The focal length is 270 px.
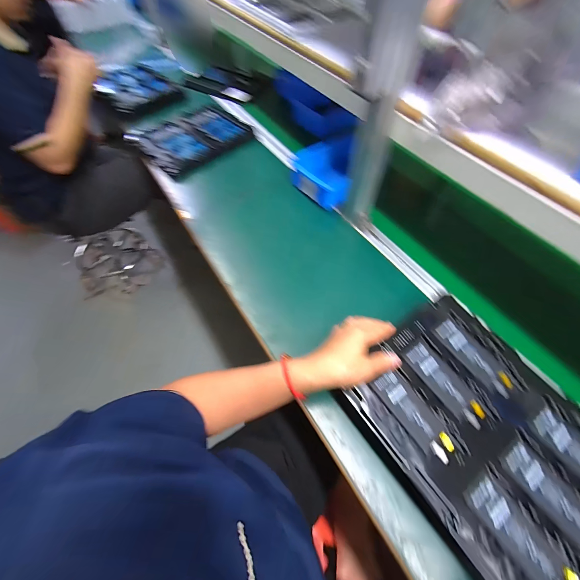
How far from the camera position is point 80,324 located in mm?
1262

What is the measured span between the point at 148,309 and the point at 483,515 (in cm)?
150.6

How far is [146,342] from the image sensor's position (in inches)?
56.93

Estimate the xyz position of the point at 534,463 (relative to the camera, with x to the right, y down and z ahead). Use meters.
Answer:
(0.283, 0.200, 0.309)

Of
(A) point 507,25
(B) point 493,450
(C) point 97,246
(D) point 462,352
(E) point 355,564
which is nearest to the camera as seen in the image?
(B) point 493,450

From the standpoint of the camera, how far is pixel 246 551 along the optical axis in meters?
0.20

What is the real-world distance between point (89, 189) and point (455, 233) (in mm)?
1126

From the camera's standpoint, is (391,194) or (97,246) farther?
(97,246)

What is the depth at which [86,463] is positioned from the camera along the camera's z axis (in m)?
0.14

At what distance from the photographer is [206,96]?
84.0 centimetres

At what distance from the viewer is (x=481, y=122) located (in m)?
0.35

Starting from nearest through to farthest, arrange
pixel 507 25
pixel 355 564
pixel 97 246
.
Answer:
pixel 355 564
pixel 507 25
pixel 97 246

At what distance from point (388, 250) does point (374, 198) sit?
107mm

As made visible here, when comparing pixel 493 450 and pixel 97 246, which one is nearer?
pixel 493 450

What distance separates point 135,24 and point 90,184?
828 mm

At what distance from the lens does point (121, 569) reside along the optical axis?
131mm

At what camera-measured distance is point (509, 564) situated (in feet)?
0.88

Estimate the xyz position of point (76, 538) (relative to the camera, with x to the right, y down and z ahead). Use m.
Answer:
(-0.098, 0.115, 0.123)

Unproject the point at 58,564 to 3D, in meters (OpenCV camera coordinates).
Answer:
(-0.099, 0.117, 0.114)

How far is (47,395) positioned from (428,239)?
1.66 m

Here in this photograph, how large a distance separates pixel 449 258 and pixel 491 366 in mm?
505

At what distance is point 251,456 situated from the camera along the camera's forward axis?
439 mm

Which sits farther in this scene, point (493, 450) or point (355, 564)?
point (355, 564)
